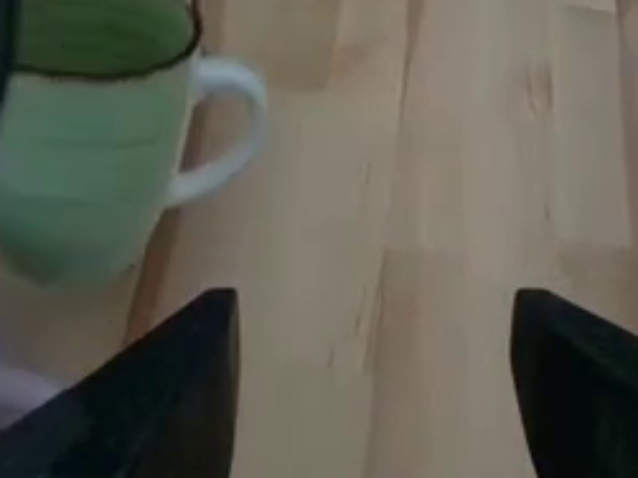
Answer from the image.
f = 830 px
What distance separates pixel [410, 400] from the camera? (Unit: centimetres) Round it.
I'd estimate 40 centimetres.
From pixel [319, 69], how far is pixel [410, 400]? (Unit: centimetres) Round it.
Estimated: 22 centimetres.
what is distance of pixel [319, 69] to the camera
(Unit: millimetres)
It's roughly 514 millimetres from the lens.
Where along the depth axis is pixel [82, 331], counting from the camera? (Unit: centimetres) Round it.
Close to 36 centimetres.
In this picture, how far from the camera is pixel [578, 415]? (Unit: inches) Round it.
Pixel [578, 415] sits about 3 inches away.
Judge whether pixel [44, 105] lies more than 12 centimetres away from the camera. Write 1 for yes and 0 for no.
1
